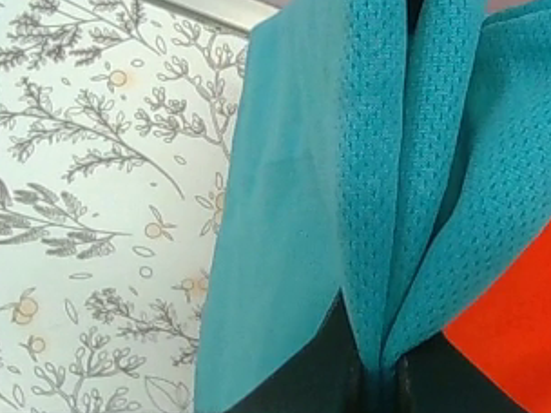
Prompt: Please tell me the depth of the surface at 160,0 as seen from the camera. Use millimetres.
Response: ~433 millimetres.

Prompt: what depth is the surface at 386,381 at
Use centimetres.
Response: ~9.2 centimetres.

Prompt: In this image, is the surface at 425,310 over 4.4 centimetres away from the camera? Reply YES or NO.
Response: YES.

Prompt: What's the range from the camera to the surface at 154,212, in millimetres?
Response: ~402 millimetres.

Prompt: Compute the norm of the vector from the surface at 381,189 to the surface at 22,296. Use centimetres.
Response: ~33.2 centimetres.

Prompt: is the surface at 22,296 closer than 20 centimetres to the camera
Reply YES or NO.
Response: NO.

